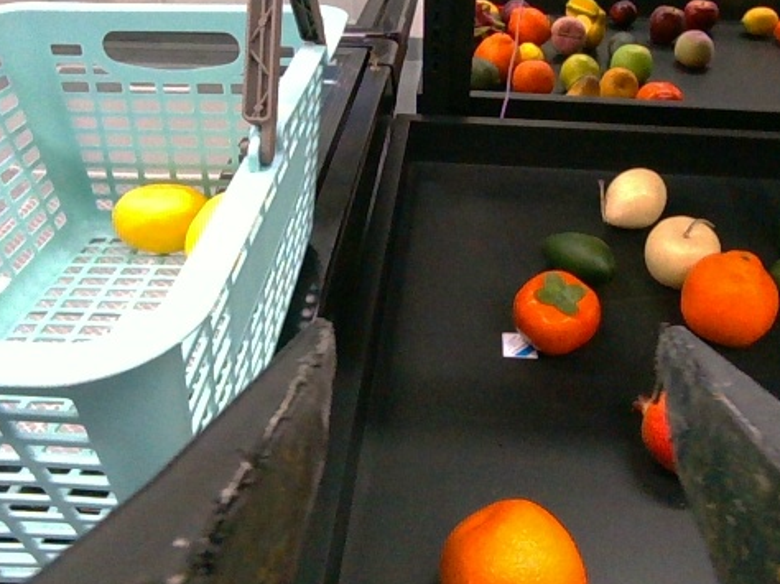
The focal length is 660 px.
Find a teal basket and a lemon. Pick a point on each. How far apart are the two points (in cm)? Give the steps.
Teal basket: at (71, 356), depth ≈ 17.3 cm
Lemon: at (152, 216), depth ≈ 50.3 cm
Difference in the image plane ≈ 12.5 cm
Depth difference = 50.3 − 17.3 = 33.0 cm
Straight-line distance = √(difference in the image plane² + depth difference²) = √(12.5² + 33.0²) = 35.3 cm
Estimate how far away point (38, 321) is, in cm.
45.6
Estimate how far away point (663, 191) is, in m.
0.859
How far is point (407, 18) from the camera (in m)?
1.178
